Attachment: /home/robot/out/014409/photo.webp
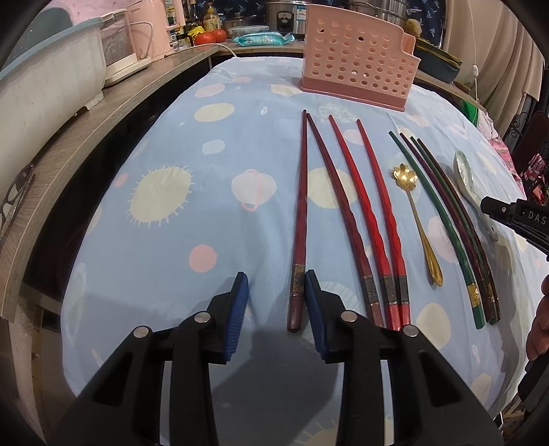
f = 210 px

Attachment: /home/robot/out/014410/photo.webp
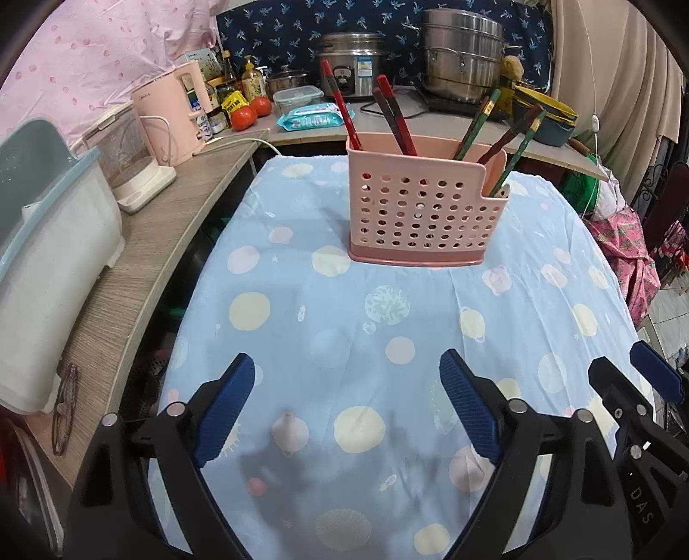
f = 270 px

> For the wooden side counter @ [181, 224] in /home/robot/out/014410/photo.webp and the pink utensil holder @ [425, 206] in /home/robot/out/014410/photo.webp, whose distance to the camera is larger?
wooden side counter
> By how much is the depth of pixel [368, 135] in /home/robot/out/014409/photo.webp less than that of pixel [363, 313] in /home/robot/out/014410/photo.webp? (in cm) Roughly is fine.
7
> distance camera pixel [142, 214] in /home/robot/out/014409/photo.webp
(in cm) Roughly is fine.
15
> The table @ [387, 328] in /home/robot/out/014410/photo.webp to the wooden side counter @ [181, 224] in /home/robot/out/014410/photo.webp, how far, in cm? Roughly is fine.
34
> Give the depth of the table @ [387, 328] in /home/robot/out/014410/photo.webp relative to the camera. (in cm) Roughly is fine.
28
